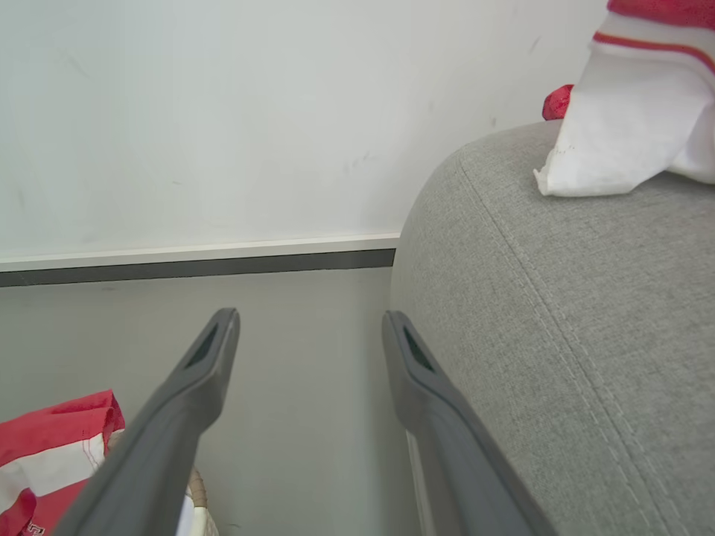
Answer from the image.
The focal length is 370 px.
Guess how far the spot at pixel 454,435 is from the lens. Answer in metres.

Somewhere near 0.069 metres.

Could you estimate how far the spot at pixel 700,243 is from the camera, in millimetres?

Approximately 173 millimetres.

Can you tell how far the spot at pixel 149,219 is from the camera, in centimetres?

I'd estimate 60.1 centimetres.

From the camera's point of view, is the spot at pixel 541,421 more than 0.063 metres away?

yep

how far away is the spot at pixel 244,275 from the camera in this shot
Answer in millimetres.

Roughly 690 millimetres.

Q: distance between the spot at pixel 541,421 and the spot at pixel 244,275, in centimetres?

approx 61.4 centimetres

